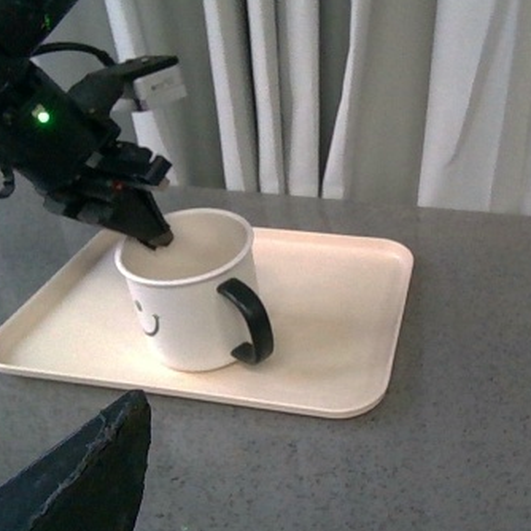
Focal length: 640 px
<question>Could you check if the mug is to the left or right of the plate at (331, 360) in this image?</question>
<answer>left</answer>
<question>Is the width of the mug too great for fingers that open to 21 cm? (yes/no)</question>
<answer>no</answer>
